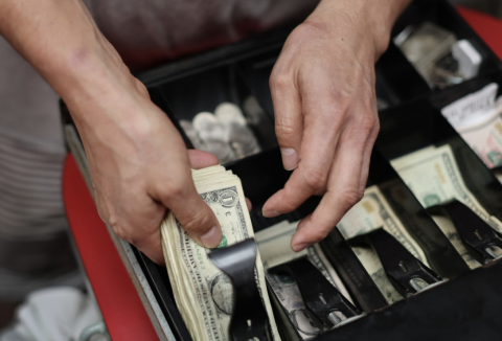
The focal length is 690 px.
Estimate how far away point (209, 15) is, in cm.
72.8
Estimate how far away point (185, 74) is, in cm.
71.5
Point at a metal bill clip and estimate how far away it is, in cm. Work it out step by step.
Location: (318, 294)
Endpoints: (288, 262), (343, 320)
Apparent span = sqrt((343 - 288)**2 + (320 - 262)**2) = 80 px
Real span ~ 6.5 cm
Distance from the camera = focal length * real span / apparent span = 690 * 6.5 / 80 = 56.1 cm
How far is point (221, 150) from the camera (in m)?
0.73
